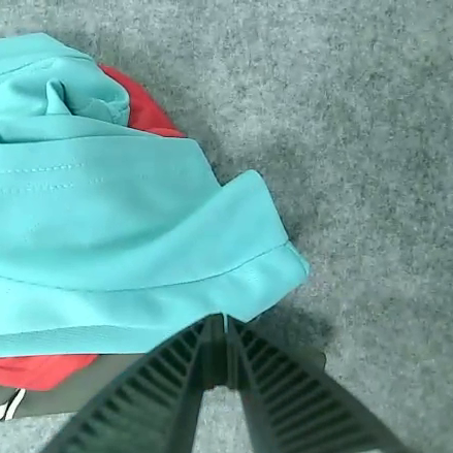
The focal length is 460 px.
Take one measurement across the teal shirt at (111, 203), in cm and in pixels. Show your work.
Physical size ≈ 12.1 cm
Edges: (108, 76), (116, 352)
Size in pixels = √((116 − 108)² + (352 − 76)²) = 276 px
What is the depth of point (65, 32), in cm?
25.5
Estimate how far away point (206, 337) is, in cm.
11.8
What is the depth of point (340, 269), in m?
0.260
